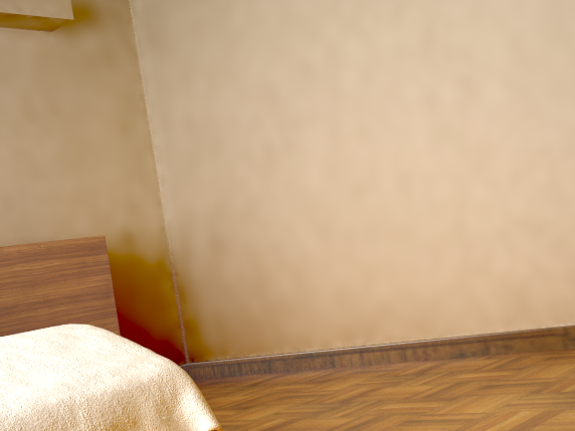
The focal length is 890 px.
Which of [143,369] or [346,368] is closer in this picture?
[143,369]

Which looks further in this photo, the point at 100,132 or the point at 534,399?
the point at 100,132

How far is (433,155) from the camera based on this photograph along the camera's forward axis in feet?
13.9

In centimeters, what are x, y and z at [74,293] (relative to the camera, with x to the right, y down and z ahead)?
(-107, 39, 451)

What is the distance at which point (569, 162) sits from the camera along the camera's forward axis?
3.79 metres

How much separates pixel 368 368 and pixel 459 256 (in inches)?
29.5

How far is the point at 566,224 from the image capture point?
3.82 m

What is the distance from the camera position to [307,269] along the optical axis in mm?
4830

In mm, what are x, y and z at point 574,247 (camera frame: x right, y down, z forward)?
(1227, 135, 3809)

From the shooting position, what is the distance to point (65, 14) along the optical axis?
4998 mm

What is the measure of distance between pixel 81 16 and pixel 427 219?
2537mm

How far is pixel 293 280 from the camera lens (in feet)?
16.1

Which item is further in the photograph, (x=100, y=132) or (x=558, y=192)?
(x=100, y=132)

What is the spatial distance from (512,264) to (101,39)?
2911 mm

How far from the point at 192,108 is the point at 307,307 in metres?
1.42

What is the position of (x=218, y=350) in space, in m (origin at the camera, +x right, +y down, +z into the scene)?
(-0.41, 0.79, 5.34)

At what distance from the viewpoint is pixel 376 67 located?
4.42 metres

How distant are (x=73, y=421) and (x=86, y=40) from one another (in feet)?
12.4

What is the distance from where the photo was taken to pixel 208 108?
5.25 m

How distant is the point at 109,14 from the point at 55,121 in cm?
86

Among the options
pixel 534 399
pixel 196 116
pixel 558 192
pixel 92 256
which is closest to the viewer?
pixel 534 399

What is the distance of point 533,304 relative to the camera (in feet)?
13.0

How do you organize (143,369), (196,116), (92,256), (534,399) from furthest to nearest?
(196,116), (92,256), (534,399), (143,369)
